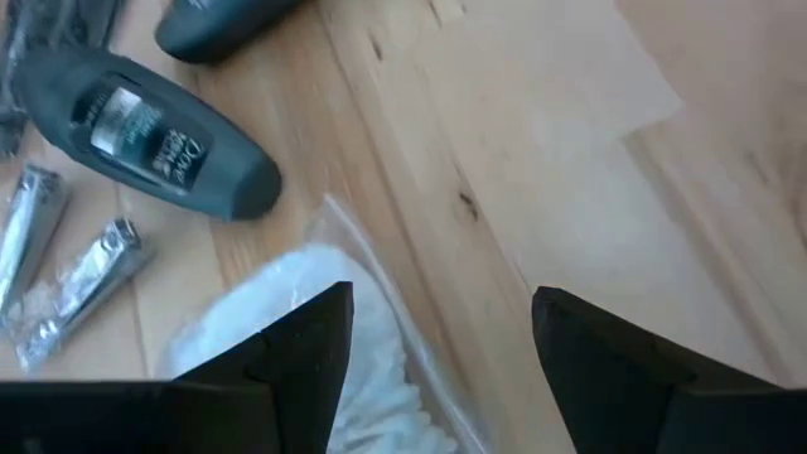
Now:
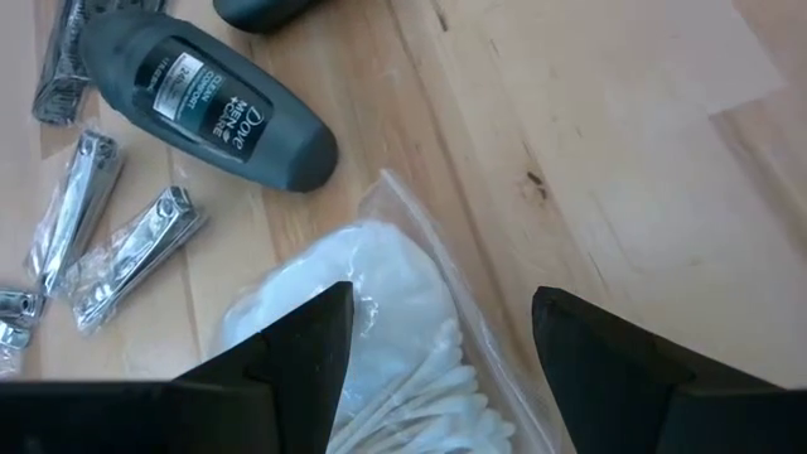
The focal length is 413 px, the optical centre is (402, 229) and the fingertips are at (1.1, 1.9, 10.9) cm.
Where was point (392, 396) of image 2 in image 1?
[337, 419]
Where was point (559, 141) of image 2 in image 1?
[488, 164]
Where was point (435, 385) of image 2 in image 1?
[379, 405]
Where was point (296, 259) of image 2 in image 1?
[243, 285]
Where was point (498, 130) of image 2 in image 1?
[432, 154]
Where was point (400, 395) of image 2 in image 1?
[344, 416]
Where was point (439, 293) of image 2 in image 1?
[382, 314]
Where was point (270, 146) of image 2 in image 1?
[212, 177]
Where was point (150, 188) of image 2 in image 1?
[96, 223]
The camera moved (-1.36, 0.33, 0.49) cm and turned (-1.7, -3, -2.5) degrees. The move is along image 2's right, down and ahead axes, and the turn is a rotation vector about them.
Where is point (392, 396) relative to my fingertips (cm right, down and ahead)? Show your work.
In image 1: (337, 419)
Lens distortion: small
Corrected for the turn = (337, 419) rotated by (1.7, 3, 2.5) degrees = (352, 401)
Shift in x = 352 - 392 = -40 px
Pixels from centre = 352 - 402 = -50 px
Depth = (focal length * move right - pixels from centre * move ahead) / shift = (413 * (-1.36) - (-50) * 0.49) / (-40) = (-561.68 - (-24.5)) / (-40) = -537.18 / (-40) = 13.4 cm
Right of the camera = (x - centre x) * depth / focal length = (392 - 402) * 13.4 / 413 = -0.3 cm
Down from the camera = (y - centre y) * depth / focal length = (396 - 229) * 13.4 / 413 = 5.4 cm
Offset = (right, down, depth) - fingertips = (-0.3, 5.4, 13.4) - (1.1, 1.9, 10.9) = (-1.4, 3.5, 2.5) cm
Would the fingertips close on that exact spot? no
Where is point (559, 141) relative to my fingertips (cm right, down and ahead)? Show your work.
In image 1: (488, 164)
Lens distortion: small
Corrected for the turn = (488, 164) rotated by (1.7, 3, 2.5) degrees = (514, 155)
Shift in x = 514 - 559 = -45 px
Pixels from centre = 514 - 402 = 112 px
Depth = (focal length * move right - pixels from centre * move ahead) / shift = (413 * (-1.36) - 112 * 0.49) / (-45) = (-561.68 - 54.88) / (-45) = -616.56 / (-45) = 13.7 cm
Right of the camera = (x - centre x) * depth / focal length = (559 - 402) * 13.7 / 413 = 5.2 cm
Down from the camera = (y - centre y) * depth / focal length = (141 - 229) * 13.7 / 413 = -2.9 cm
Offset = (right, down, depth) - fingertips = (5.2, -2.9, 13.7) - (1.1, 1.9, 10.9) = (4.1, -4.8, 2.8) cm
Would the fingertips close on that exact spot? no
